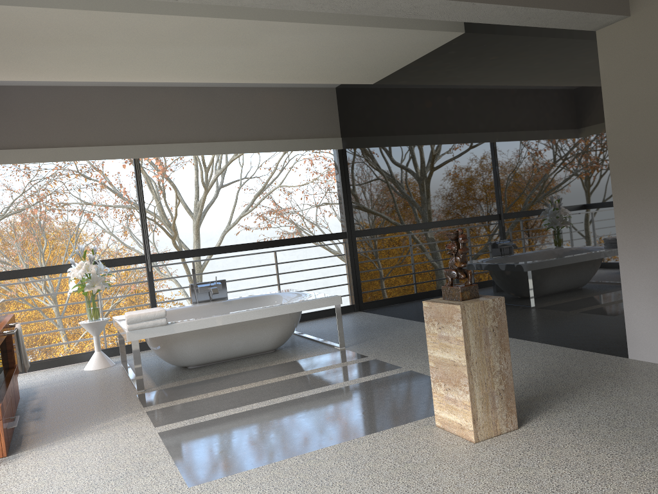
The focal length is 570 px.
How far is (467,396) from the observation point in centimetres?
286

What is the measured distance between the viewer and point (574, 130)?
4234 mm

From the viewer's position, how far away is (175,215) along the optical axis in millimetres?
17200

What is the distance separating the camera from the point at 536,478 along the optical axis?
2409 mm

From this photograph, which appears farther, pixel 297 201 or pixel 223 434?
pixel 297 201

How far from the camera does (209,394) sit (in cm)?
432

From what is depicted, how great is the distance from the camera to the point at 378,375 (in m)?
4.33

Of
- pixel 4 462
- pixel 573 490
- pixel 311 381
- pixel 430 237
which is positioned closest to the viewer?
pixel 573 490

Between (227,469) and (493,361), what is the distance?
1458 millimetres

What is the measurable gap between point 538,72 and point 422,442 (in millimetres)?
3053

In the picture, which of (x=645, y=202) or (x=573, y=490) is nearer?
(x=573, y=490)

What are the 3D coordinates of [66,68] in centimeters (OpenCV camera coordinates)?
(-228, -150, 496)

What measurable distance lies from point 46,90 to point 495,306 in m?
5.37

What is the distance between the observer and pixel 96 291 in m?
5.67

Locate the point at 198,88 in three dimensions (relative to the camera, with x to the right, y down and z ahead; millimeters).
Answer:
(-1552, -1821, 6794)

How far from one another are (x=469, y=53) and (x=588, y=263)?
2.19 meters

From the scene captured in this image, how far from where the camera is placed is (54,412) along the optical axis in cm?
430

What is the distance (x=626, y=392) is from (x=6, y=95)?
6.21m

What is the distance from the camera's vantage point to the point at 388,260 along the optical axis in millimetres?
6842

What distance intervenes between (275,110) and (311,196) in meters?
2.50

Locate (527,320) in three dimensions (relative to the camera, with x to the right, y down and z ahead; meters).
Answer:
(1.70, 0.67, 4.88)

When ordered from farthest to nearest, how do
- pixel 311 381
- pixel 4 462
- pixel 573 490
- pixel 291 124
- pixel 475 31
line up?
1. pixel 291 124
2. pixel 475 31
3. pixel 311 381
4. pixel 4 462
5. pixel 573 490

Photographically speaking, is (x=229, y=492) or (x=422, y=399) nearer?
(x=229, y=492)
